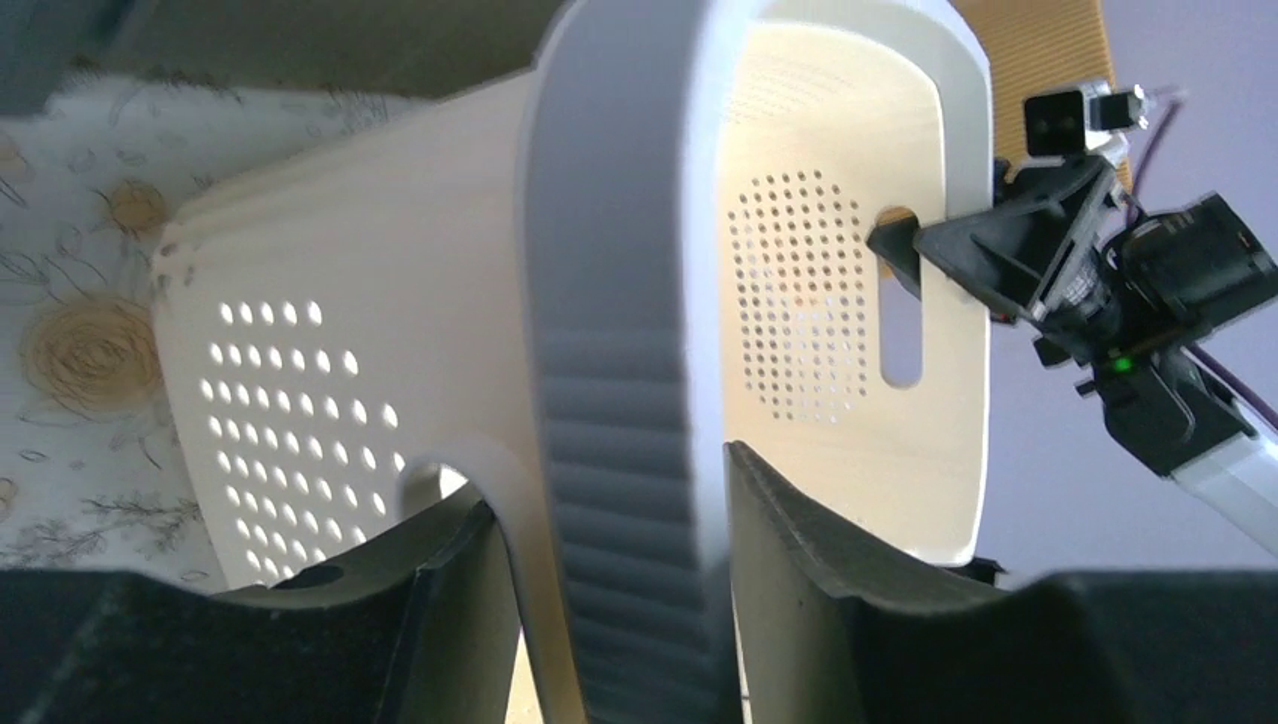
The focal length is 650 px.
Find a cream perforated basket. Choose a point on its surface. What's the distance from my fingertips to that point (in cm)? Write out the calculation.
Where the fingertips would meet: at (632, 451), depth ≈ 14.9 cm
Cream perforated basket: at (348, 275), depth ≈ 15.2 cm
Ahead = object depth - fingertip depth = 15.2 - 14.9 = 0.3 cm
Right of the fingertips ≈ -6.7 cm
Down from the fingertips ≈ -4.1 cm
Distance = √(ahead² + right² + down²) = √(0.3² + (-6.7)² + (-4.1)²) = 7.9 cm
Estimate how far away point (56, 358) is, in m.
0.206
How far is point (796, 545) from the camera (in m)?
0.086
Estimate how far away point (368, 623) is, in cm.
5.5
